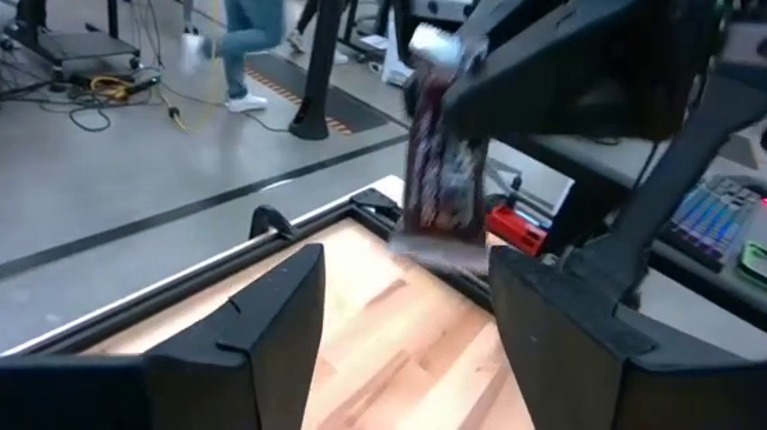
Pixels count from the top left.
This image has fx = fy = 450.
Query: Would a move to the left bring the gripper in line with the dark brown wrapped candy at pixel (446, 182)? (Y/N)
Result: N
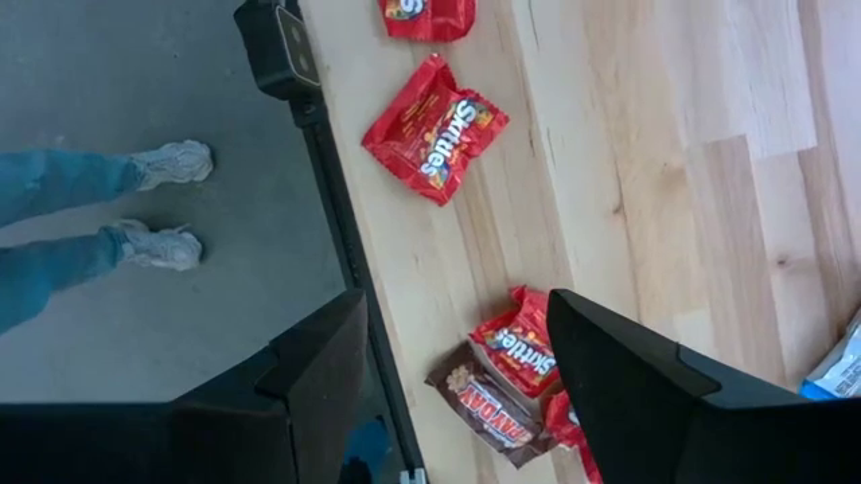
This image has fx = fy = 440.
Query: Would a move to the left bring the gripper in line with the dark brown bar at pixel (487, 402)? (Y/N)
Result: N
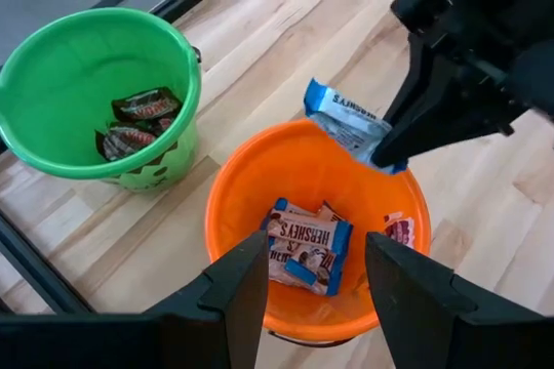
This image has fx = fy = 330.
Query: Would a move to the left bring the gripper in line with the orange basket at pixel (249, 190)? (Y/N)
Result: Y
